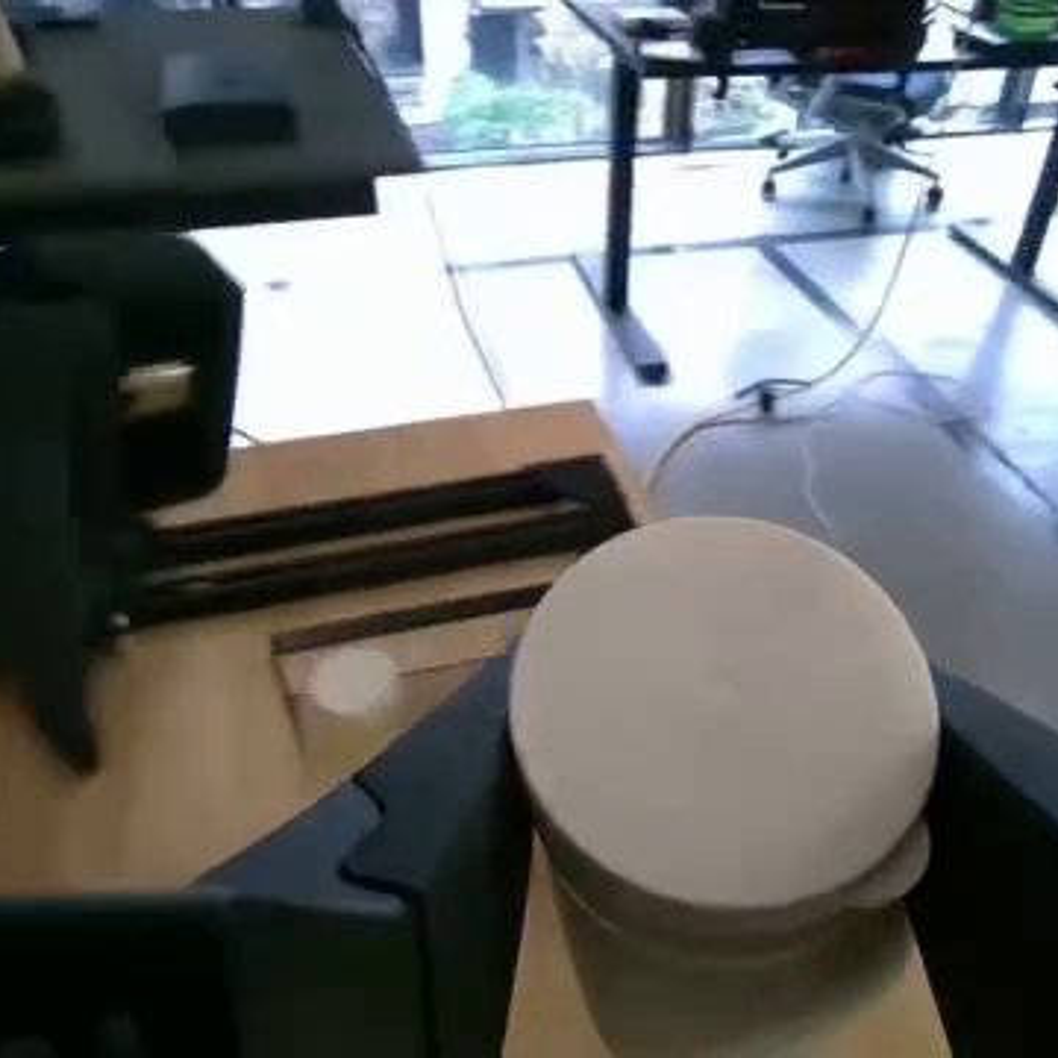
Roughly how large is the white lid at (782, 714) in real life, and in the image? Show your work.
Real size ≈ 3.8 cm
Endpoints: (512, 714), (936, 714)
Size in pixels = 936 - 512 = 424 px
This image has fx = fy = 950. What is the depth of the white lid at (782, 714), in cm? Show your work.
Depth = focal length × real size / size in pixels = 950 × 3.8 / 424 = 8.5 cm
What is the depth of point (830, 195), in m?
3.527
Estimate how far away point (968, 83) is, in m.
3.502
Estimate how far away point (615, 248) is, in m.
2.667
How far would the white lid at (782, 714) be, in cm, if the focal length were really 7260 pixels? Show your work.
Depth = focal length × real size / size in pixels = 7260 × 3.8 / 424 = 65.1 cm
